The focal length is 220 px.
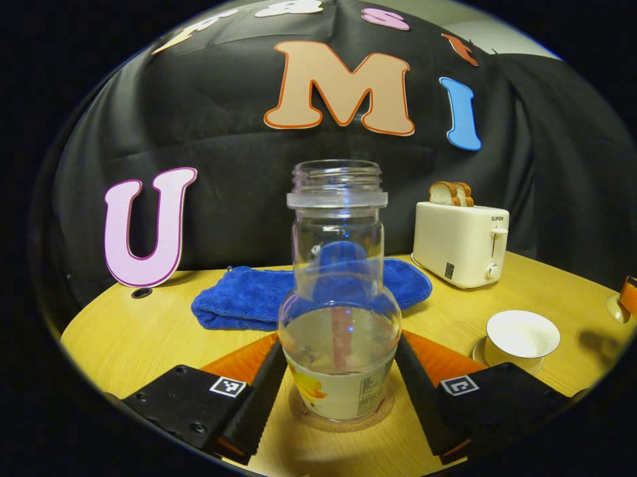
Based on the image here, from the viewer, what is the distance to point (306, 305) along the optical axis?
0.288ft

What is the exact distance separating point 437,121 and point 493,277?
45.6 centimetres

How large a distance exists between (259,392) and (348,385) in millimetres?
45

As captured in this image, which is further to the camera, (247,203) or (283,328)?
(247,203)

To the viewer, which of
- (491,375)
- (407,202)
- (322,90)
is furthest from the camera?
(407,202)

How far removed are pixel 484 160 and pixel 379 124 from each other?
1.160ft

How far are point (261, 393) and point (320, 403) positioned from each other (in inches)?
1.77

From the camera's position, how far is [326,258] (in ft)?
0.267

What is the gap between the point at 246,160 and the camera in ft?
1.328

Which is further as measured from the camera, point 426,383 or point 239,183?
point 239,183

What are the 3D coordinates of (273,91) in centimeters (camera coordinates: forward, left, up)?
(35.9, 11.3, 37.2)

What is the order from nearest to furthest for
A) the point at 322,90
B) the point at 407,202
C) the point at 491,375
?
the point at 491,375, the point at 322,90, the point at 407,202

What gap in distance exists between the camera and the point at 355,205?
76 millimetres

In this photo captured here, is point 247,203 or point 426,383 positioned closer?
point 426,383

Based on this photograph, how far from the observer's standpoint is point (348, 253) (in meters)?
0.080

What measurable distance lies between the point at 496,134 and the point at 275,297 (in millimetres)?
817

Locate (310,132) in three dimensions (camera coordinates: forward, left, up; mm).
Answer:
(406, 24, 258)

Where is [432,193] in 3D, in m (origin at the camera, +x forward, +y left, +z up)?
(0.386, -0.233, 0.108)

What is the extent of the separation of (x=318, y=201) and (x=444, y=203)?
14.46 inches

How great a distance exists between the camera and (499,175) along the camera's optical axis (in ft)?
1.541

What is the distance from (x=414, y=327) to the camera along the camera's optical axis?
0.228m

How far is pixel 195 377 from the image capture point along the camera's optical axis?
6.6 centimetres

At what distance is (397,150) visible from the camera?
1.447 ft
